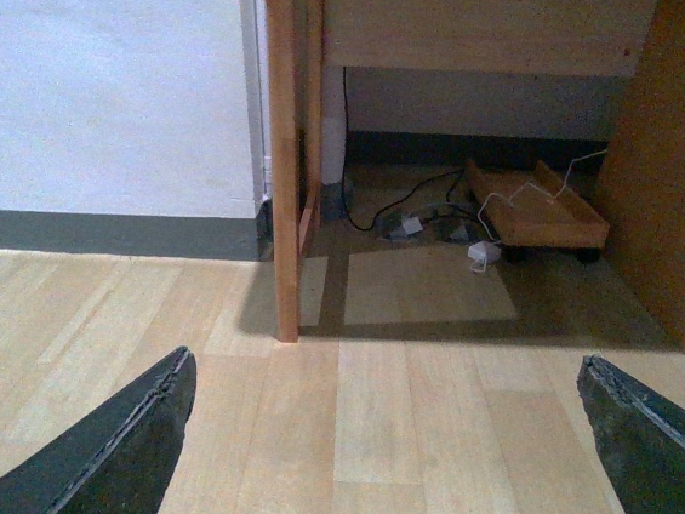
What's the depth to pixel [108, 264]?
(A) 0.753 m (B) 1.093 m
B
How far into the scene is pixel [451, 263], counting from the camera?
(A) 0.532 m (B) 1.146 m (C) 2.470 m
B
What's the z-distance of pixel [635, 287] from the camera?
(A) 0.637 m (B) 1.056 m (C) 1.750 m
B
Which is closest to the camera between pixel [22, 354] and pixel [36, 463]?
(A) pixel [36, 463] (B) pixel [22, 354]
A
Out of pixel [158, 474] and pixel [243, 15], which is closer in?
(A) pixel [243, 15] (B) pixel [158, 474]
B
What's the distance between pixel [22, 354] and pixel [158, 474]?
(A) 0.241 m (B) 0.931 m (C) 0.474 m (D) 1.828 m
B
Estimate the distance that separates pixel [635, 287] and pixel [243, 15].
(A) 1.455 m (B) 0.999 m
B
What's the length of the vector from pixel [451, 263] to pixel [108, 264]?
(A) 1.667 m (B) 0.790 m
B
